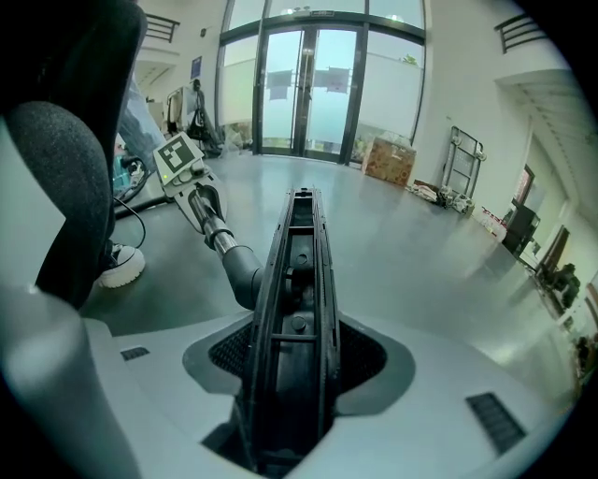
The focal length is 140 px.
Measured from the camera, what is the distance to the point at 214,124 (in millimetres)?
2090

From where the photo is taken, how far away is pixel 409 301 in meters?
0.26

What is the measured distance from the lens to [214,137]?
6.614 ft

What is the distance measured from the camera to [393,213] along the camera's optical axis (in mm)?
690

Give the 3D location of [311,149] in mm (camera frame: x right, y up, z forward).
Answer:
(223, 1536, 2152)

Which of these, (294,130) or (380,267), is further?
(294,130)

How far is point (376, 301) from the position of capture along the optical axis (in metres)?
0.26

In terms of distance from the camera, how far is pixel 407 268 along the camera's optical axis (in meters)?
0.35

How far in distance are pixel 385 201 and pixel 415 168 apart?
5.046 ft

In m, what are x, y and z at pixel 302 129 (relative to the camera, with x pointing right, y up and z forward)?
(0.063, 1.802, 1.970)

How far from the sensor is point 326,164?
1.92 m

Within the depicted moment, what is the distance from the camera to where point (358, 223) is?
1.764 feet

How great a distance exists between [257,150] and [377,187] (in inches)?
87.67

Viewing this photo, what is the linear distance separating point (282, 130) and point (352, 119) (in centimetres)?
115.6

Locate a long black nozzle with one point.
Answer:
(144, 206)

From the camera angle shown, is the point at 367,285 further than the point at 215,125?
No

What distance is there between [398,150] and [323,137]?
1.17 m

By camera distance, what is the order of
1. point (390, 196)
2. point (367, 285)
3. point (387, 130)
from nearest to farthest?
point (367, 285) < point (390, 196) < point (387, 130)
